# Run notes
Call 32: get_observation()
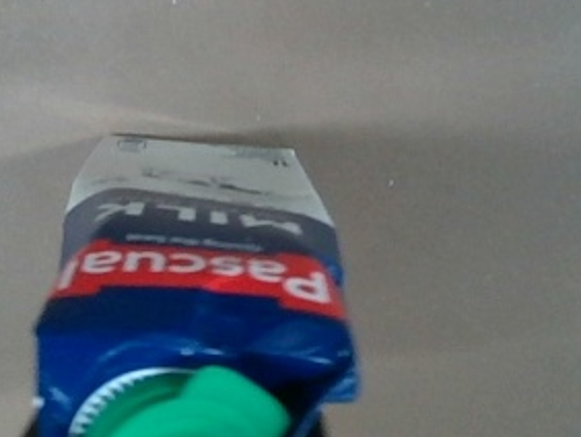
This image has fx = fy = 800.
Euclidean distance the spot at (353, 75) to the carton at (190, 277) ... 184 millimeters.
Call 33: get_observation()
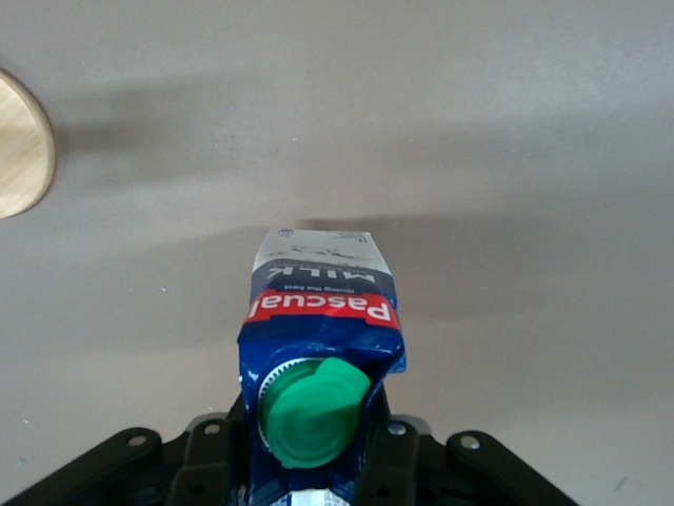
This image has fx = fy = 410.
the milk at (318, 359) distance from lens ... 127 millimeters.
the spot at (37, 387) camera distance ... 391 millimeters.
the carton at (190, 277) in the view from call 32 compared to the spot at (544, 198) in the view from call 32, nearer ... The carton at (190, 277) in the view from call 32.
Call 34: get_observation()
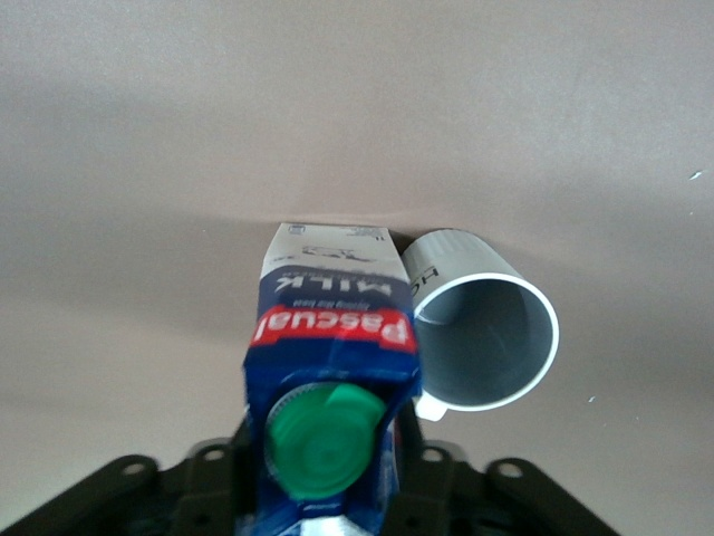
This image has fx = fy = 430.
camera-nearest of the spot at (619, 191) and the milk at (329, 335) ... The milk at (329, 335).
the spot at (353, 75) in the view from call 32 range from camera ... 306 millimeters.
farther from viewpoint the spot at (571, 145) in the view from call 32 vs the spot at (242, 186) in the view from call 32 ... The spot at (571, 145) in the view from call 32.
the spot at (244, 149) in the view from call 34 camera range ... 281 millimeters.
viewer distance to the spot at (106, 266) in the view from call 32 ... 139 millimeters.
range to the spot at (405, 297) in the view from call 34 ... 173 millimeters.
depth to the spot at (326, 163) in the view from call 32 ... 315 millimeters.
